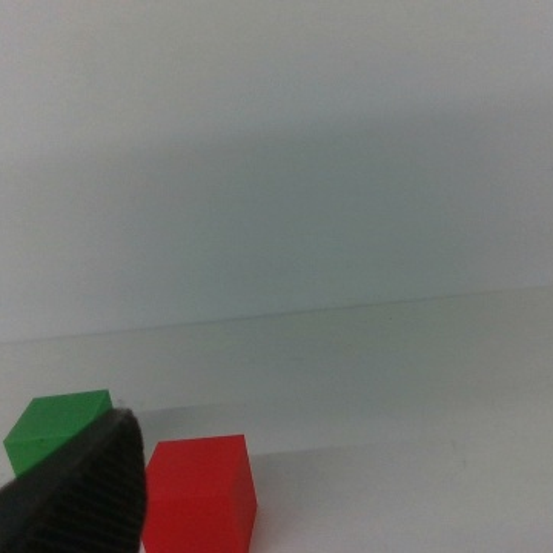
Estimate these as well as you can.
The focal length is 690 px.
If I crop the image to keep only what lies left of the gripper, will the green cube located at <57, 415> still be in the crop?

yes

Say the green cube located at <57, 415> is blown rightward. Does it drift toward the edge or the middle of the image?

the middle

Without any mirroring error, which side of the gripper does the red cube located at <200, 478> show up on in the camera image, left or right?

left

